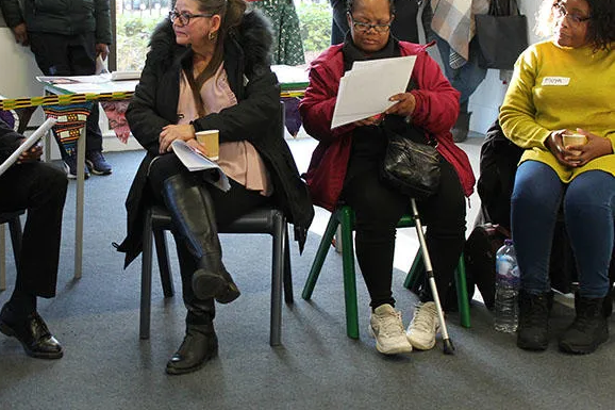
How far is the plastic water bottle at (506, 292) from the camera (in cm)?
333.2
